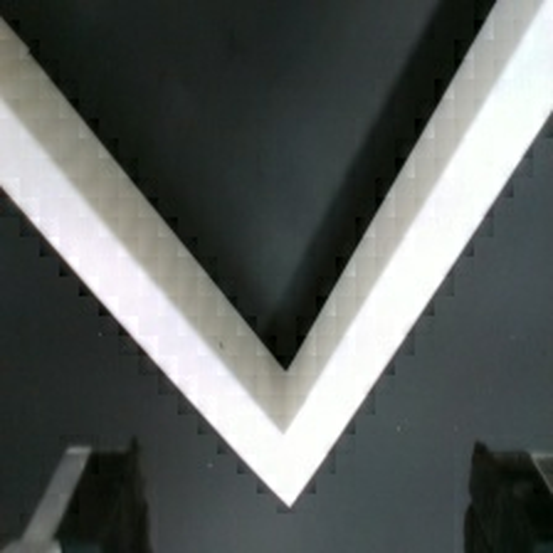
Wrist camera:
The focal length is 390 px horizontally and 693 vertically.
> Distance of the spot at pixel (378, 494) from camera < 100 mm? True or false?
false
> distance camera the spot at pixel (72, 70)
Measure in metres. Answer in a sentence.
The spot at pixel (72, 70) lies at roughly 0.177 m from the camera.
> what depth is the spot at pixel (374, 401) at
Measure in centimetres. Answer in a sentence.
The estimated depth of the spot at pixel (374, 401) from the camera is 21.5 cm.
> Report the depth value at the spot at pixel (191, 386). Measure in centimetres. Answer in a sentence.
The spot at pixel (191, 386) appears at a camera distance of 18.1 cm.
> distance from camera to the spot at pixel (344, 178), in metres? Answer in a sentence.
The estimated depth of the spot at pixel (344, 178) from the camera is 0.184 m.
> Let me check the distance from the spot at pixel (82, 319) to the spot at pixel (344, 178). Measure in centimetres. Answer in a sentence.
Between the spot at pixel (82, 319) and the spot at pixel (344, 178), the distance is 14.5 cm.
